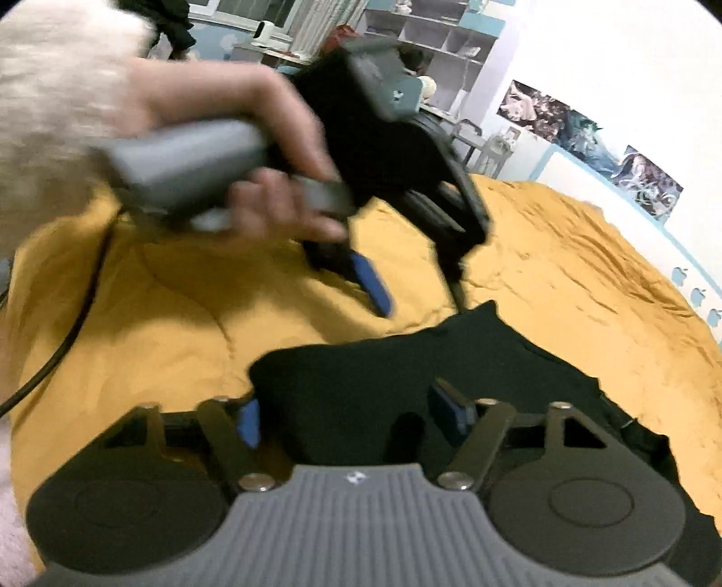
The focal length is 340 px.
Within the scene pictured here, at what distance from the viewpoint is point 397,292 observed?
340 mm

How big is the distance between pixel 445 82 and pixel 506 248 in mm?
1954

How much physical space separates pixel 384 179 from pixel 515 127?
2197 millimetres

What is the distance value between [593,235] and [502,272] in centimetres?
105.7

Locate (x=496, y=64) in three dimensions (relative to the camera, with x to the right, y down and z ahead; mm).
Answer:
(896, -1545, 1656)

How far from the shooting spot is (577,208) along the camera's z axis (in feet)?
4.32

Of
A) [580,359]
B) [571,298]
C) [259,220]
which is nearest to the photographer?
[259,220]

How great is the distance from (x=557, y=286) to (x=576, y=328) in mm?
169

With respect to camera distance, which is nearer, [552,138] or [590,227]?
[590,227]

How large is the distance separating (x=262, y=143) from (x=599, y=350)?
23.86 inches

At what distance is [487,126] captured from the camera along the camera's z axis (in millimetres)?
1959

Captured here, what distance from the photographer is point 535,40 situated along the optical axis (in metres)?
1.53

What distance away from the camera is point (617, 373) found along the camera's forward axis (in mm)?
445

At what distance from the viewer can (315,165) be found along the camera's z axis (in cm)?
15.5

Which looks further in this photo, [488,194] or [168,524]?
[488,194]

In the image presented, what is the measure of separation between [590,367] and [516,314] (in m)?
0.15

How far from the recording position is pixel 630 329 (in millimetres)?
734

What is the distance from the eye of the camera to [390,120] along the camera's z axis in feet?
0.55

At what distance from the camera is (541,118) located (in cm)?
168.3

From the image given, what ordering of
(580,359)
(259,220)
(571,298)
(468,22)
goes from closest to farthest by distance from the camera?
(259,220)
(580,359)
(571,298)
(468,22)

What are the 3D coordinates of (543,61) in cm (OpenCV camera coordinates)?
(122.4, -158.7, 154.9)

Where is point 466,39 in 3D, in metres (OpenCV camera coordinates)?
(0.738, -1.793, 1.701)

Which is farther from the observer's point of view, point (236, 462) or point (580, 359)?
point (580, 359)
